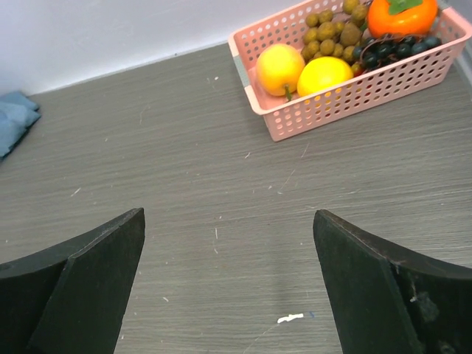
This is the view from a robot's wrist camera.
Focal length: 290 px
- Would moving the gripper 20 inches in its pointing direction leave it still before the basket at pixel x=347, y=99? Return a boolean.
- false
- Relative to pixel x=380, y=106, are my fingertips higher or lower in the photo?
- lower
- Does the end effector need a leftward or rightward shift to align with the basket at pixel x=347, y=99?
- right
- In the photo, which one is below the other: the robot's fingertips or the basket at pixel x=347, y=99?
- the robot's fingertips
